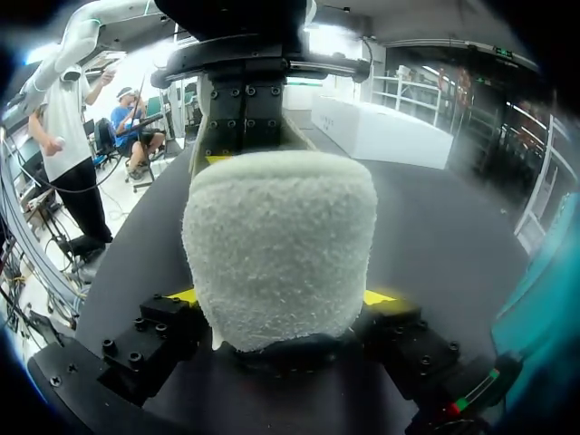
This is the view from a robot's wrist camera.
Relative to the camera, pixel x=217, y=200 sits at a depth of 50mm.
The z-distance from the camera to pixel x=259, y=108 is 97mm.
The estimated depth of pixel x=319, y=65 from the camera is 86mm.
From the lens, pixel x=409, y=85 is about 2568mm away.
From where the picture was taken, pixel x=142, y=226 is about 188mm away.
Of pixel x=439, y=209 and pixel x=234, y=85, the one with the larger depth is pixel x=439, y=209.
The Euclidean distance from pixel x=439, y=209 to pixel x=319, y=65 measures 264mm.
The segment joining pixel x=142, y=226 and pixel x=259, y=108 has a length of 196mm.
